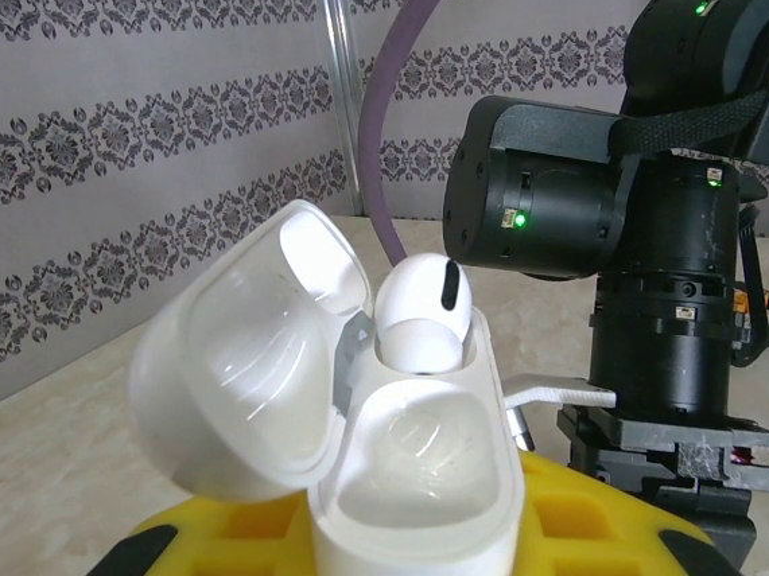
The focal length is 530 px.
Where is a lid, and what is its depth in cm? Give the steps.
Location: (233, 365)
Endpoints: (190, 287), (339, 443)
Size in the image = sqrt((339 - 190)**2 + (443 - 287)**2) = 216 px
Actual size ~ 2.5 cm
Depth = focal length * actual size / size in the image = 530 * 2.5 / 216 = 6.1 cm
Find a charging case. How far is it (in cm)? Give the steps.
Location: (263, 394)
Endpoints: (186, 289), (516, 541)
Size in the image = sqrt((516 - 186)**2 + (541 - 289)**2) = 415 px
Actual size ~ 4.4 cm
Depth = focal length * actual size / size in the image = 530 * 4.4 / 415 = 5.6 cm
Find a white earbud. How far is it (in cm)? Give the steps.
Location: (424, 298)
Endpoints: (375, 313), (470, 313)
Size in the image = 470 - 375 = 95 px
Actual size ~ 1.5 cm
Depth = focal length * actual size / size in the image = 530 * 1.5 / 95 = 8.4 cm
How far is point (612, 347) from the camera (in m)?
0.224
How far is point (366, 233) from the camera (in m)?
0.809
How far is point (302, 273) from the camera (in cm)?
8.3
